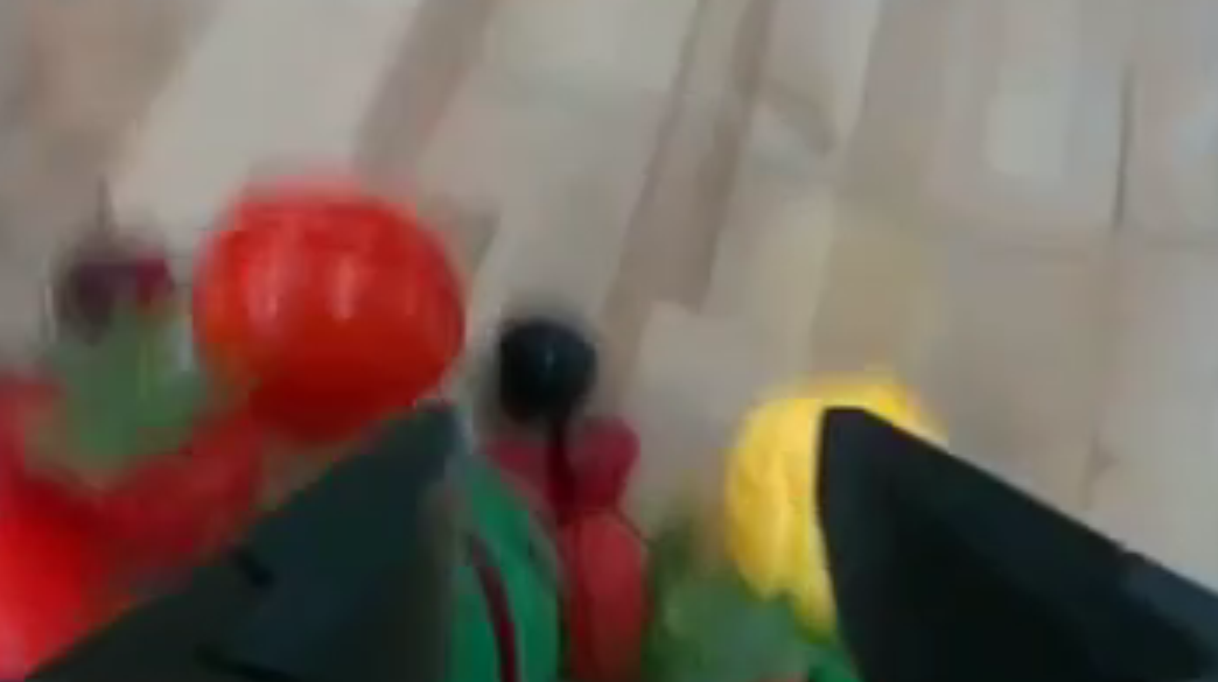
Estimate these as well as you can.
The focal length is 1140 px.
Query: I'm about to grab the red tomato. How wide is it, in metres? Tell me briefly.
Result: Somewhere near 0.051 m.
Query: depth of the red tomato
Give it in metres. Tell me briefly.
Result: Estimated at 0.208 m.
